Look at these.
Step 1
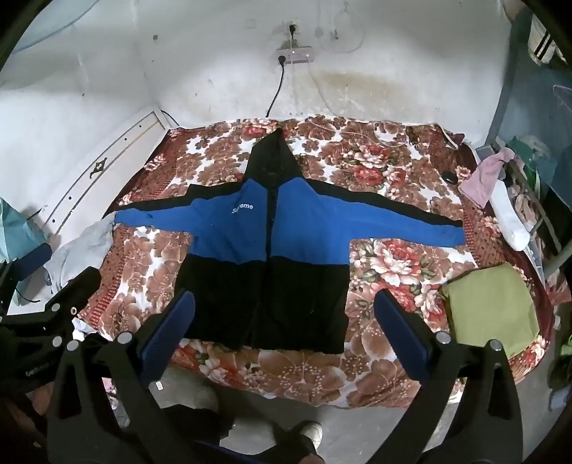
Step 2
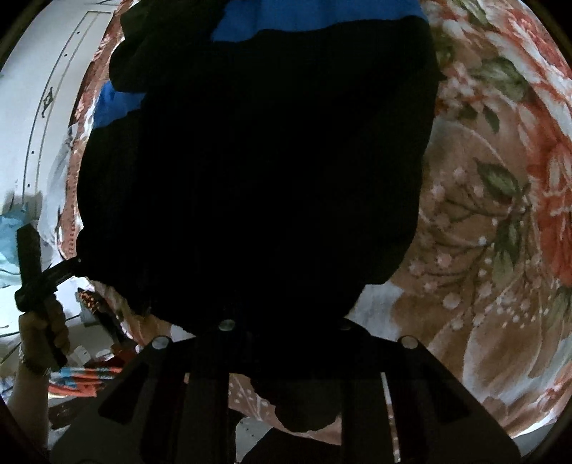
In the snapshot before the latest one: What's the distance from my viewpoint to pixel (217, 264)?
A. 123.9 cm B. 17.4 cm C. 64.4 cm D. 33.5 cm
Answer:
C. 64.4 cm
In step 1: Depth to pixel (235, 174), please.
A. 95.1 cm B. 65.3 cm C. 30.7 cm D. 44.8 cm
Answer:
A. 95.1 cm
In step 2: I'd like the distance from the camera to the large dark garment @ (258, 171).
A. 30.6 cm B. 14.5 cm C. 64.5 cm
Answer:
B. 14.5 cm
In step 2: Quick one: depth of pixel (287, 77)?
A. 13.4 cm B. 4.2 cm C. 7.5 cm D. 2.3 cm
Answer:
A. 13.4 cm
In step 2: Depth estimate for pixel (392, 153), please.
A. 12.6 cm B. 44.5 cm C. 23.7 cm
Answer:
A. 12.6 cm
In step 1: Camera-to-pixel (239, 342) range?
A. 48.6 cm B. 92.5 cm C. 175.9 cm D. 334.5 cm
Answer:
A. 48.6 cm
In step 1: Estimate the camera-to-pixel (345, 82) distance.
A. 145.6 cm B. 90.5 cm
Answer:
B. 90.5 cm
